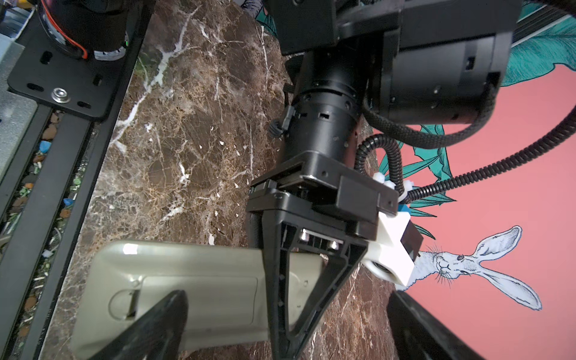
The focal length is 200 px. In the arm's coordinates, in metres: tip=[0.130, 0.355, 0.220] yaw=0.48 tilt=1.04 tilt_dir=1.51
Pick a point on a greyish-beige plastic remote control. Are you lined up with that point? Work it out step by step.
Greyish-beige plastic remote control: at (202, 280)
Where the gripper would land if lowered straight down: (252, 297)
Gap right in the picture: about -0.027 m
Gap up in the picture: about 0.009 m
Picture right, in the arm's axes = (cos(yaw), sin(yaw)) = (cos(0.48), sin(0.48)) = (0.887, 0.462)
Picture up, in the arm's axes = (-sin(yaw), cos(yaw)) = (-0.462, 0.887)
Move = gap right * picture right + gap up * picture up = -0.027 * (0.887, 0.462) + 0.009 * (-0.462, 0.887) = (-0.028, -0.004) m
Target = tip + move = (0.130, 0.355) + (-0.028, -0.004) = (0.102, 0.351) m
Length of the move = sqrt((-0.028)^2 + (-0.004)^2) = 0.028 m
Lined up (within 0.02 m)? 0.028 >= 0.02, so no
